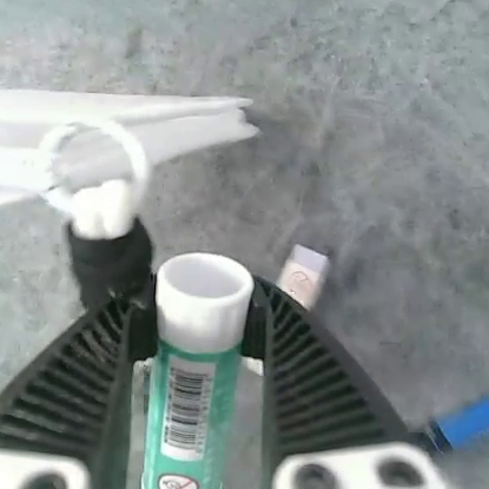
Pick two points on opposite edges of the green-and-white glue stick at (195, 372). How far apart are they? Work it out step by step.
True span ≈ 2.0 cm
Endpoints: (152, 369), (237, 375)
Span in the image = √((237 - 152)² + (375 - 369)²) = 85 px
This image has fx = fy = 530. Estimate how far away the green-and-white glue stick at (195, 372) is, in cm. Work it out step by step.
Depth = focal length × true span / span in the image = 530 × 2.0 / 85 = 12.5 cm
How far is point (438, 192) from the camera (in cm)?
25.3
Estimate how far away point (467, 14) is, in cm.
30.1
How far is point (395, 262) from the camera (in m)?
0.246
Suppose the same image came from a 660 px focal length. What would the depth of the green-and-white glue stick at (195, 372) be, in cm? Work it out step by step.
Depth = focal length × true span / span in the image = 660 × 2.0 / 85 = 15.5 cm
